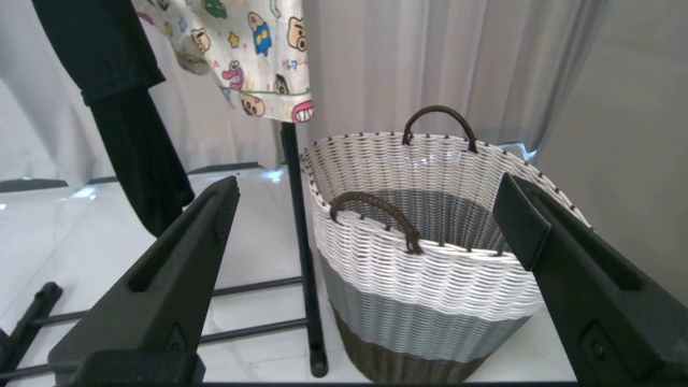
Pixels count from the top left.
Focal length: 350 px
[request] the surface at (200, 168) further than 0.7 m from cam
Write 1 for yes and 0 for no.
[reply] 1
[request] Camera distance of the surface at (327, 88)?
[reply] Approximately 138.1 cm.
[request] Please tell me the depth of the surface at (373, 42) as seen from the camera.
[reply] Approximately 131.0 cm.
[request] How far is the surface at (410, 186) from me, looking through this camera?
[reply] Approximately 81.8 cm.
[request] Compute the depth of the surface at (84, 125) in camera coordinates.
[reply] Approximately 136.7 cm.
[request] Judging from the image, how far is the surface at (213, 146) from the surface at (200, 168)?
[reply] Approximately 11.4 cm.
